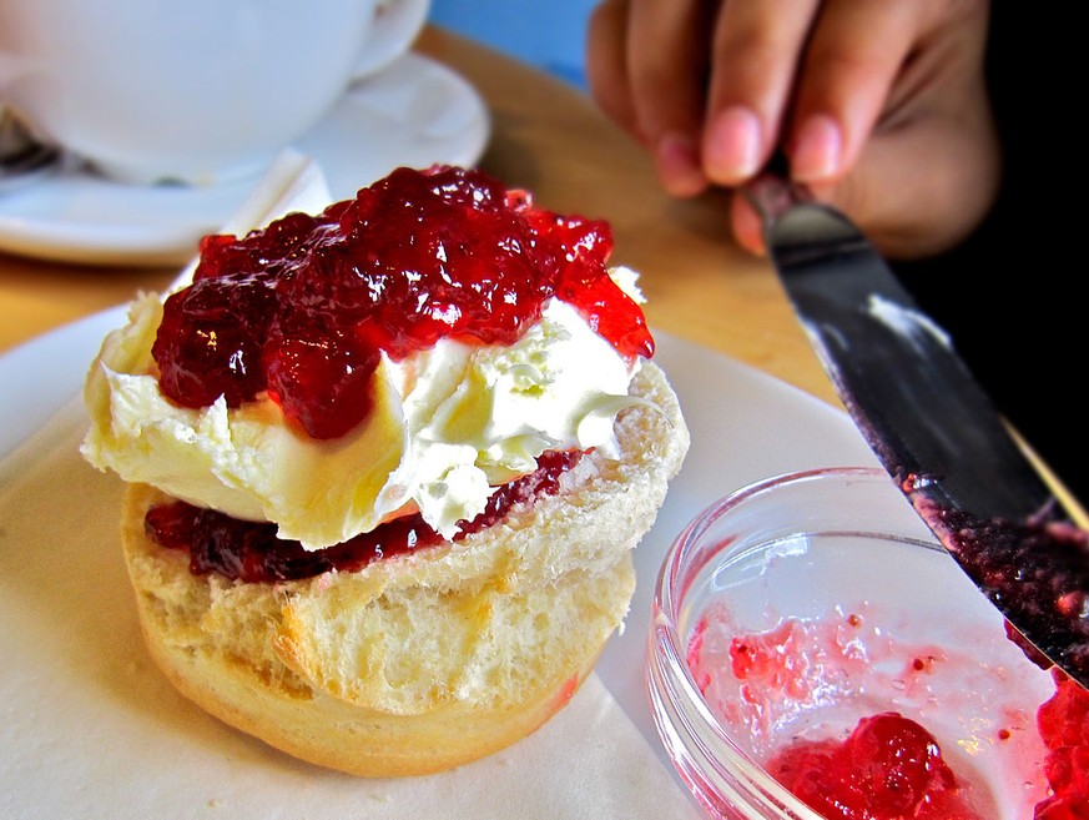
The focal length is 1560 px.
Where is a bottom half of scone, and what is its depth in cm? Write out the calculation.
Pixel: (372, 658)
Opposite edges: (147, 643), (589, 669)
Size in pixels = √((589 - 147)² + (669 - 643)²) = 443 px
True size ≈ 5.5 cm
Depth = focal length × true size / size in pixels = 1560 × 5.5 / 443 = 19.4 cm
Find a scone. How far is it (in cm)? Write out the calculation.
Pixel: (398, 488)
Opposite edges: (238, 728), (543, 214)
Size in pixels = √((543 - 238)² + (728 - 214)²) = 598 px
True size ≈ 7.4 cm
Depth = focal length × true size / size in pixels = 1560 × 7.4 / 598 = 19.3 cm
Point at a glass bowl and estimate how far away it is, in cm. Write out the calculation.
Pixel: (830, 644)
Opposite edges: (658, 592), (1039, 704)
Size in pixels = √((1039 - 658)² + (704 - 592)²) = 397 px
True size ≈ 5.6 cm
Depth = focal length × true size / size in pixels = 1560 × 5.6 / 397 = 22.0 cm
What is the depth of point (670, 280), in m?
0.315
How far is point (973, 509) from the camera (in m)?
0.217
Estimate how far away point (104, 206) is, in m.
0.307
